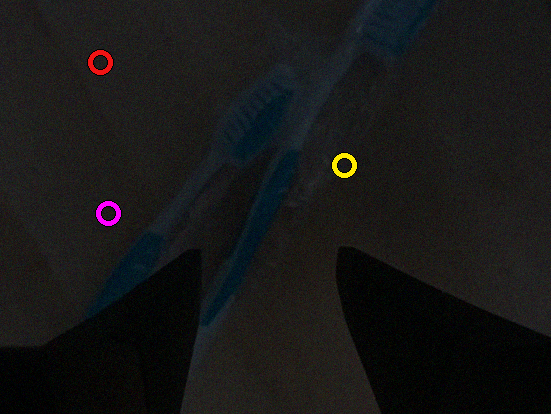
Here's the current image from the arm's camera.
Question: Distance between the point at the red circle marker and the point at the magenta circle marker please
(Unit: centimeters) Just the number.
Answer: 4.9

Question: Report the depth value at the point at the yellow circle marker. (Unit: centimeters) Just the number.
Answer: 12.0

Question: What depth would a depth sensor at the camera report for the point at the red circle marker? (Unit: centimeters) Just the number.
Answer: 11.4

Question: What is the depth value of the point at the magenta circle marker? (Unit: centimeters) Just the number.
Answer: 12.1

